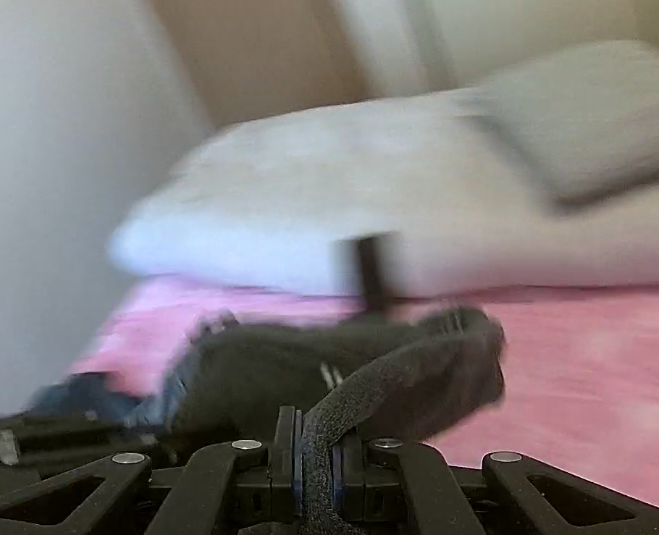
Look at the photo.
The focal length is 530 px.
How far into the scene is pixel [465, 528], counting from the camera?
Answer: ~7 cm
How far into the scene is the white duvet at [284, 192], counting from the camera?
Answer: ~97 cm
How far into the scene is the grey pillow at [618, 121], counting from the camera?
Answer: ~67 cm
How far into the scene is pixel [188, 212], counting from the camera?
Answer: ~105 cm
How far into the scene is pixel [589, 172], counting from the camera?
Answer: ~67 cm
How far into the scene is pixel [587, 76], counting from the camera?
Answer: ~76 cm
